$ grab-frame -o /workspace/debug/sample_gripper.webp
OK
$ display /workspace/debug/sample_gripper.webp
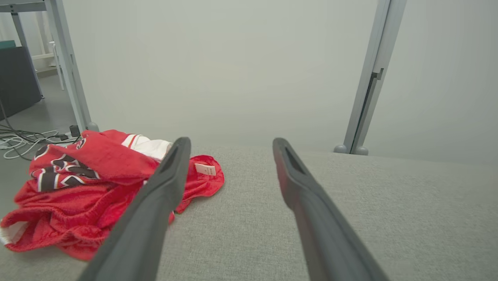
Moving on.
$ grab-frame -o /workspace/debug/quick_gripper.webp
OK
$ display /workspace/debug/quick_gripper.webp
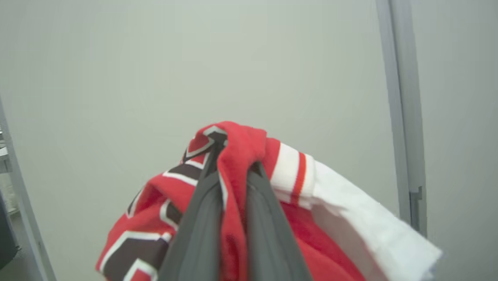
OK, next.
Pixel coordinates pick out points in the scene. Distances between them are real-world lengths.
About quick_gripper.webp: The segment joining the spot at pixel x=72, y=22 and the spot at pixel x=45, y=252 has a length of 65 cm.
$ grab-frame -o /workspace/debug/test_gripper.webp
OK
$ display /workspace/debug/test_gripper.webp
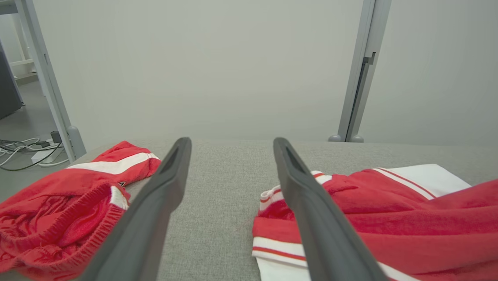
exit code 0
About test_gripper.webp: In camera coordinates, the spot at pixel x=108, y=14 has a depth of 59 cm.
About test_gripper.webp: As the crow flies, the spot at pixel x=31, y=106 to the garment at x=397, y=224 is 244 cm.
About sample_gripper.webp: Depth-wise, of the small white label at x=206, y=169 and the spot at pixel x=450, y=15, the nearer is the small white label at x=206, y=169.
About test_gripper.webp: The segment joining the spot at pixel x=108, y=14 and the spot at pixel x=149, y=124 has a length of 36 cm.
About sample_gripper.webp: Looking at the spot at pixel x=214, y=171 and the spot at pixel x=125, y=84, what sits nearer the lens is the spot at pixel x=214, y=171.
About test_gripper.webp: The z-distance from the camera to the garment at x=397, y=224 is 20 cm.
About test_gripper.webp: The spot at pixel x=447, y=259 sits 18 cm from the camera.
